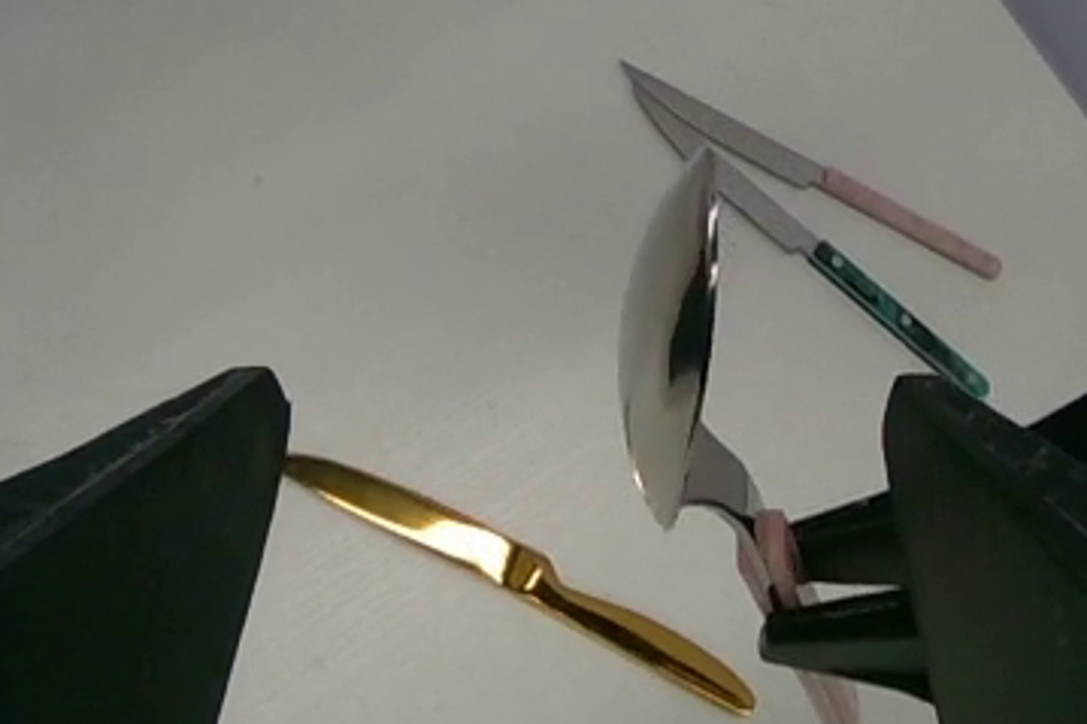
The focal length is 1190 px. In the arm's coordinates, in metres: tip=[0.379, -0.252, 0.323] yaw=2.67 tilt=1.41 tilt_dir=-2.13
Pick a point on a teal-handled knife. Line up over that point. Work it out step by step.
Teal-handled knife: pixel (791, 234)
Spot straight below the gripper: (184, 711)
Gap right in the picture ≈ 0.241 m
Gap up in the picture ≈ 0.236 m
Picture right, in the arm's axes = (cos(yaw), sin(yaw)) = (cos(2.67), sin(2.67)) = (-0.891, 0.454)
Picture up, in the arm's axes = (-sin(yaw), cos(yaw)) = (-0.454, -0.891)
Move = gap right × picture right + gap up × picture up = 0.241 × (-0.891, 0.454) + 0.236 × (-0.454, -0.891) = (-0.322, -0.101) m
Goal = tip + move = (0.379, -0.252) + (-0.322, -0.101) = (0.057, -0.353) m
Distance to move = √((-0.322)² + (-0.101)²) = 0.337 m
Lined up before moving (within 0.02 m)? 0.337 ≥ 0.02, so no
